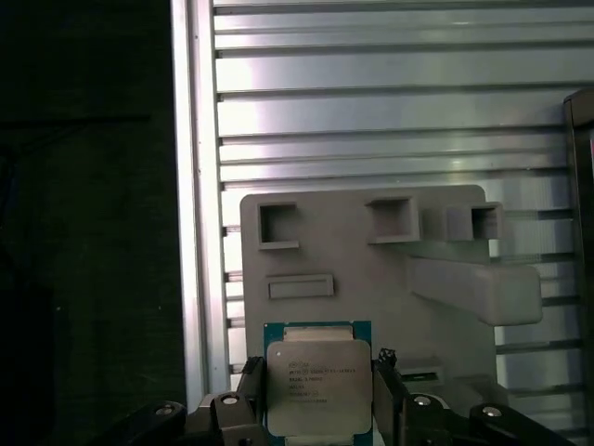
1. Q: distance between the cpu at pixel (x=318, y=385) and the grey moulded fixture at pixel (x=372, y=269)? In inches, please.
7.2in
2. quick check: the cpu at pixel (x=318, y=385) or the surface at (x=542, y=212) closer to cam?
the cpu at pixel (x=318, y=385)
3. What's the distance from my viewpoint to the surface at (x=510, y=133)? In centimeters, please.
33.7cm
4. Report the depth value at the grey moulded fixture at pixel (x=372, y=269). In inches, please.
12.6in
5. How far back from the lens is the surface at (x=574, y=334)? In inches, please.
13.1in
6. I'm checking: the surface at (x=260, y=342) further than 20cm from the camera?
yes
